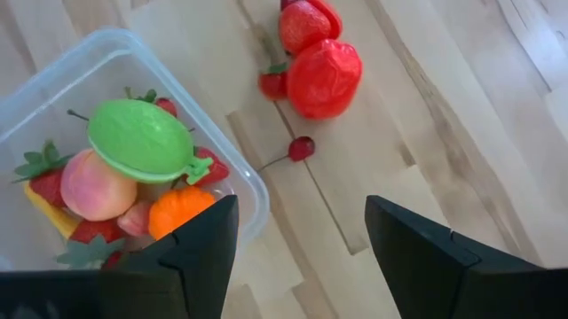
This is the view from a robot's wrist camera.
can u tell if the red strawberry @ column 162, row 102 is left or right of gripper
left
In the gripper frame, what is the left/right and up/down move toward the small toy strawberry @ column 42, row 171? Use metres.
left by 0.192, down by 0.029
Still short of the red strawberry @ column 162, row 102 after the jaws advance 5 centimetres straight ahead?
yep
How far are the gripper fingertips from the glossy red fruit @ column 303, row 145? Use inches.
5.0
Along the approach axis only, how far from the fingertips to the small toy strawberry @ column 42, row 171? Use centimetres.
10.2
